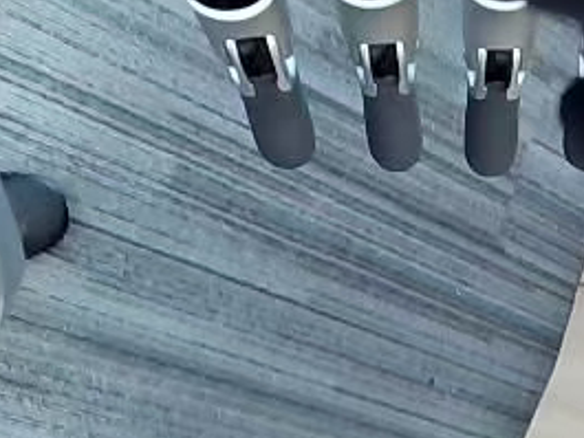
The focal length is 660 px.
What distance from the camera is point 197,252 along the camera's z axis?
2.066 feet

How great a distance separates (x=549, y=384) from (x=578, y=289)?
11.5 centimetres

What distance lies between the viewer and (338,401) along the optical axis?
0.641 meters

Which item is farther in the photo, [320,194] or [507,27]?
[320,194]

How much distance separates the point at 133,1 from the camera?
64.4 cm

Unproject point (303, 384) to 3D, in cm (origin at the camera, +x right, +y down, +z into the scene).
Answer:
(1.0, 15.5, 63.5)

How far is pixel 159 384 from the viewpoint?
60.9 centimetres

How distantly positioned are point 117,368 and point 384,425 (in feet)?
0.803

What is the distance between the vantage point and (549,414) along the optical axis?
672 millimetres

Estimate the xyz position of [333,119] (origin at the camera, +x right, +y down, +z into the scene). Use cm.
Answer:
(4.3, -9.6, 67.3)

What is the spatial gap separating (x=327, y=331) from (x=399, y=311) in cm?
7.7

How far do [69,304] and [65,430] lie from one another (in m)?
0.101

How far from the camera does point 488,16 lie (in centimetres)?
13.5

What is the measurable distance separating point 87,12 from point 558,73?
47.8 cm

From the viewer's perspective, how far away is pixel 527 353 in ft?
2.271

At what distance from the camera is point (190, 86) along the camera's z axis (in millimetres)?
646

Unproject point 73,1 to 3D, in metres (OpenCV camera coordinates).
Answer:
(-0.168, -0.176, 0.634)

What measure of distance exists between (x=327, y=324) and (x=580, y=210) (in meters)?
0.330

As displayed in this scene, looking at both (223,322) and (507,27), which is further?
(223,322)

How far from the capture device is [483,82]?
15.5 centimetres
